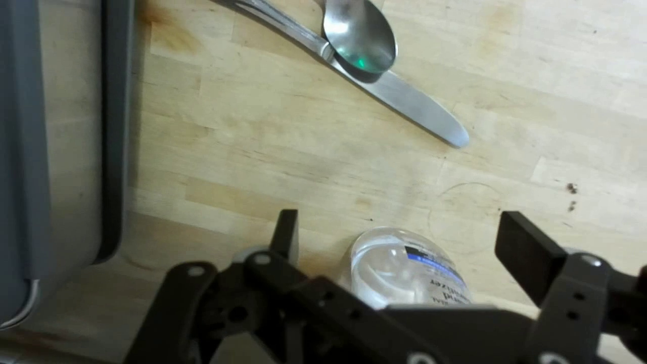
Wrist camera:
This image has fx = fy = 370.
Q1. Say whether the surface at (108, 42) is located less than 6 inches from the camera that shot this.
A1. Nope.

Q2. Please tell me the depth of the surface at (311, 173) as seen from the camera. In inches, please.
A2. 12.5 inches.

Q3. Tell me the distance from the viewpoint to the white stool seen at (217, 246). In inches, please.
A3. Can't see any white stool.

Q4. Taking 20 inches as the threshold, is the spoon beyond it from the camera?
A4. Nope.

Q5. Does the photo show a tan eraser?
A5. Nope.

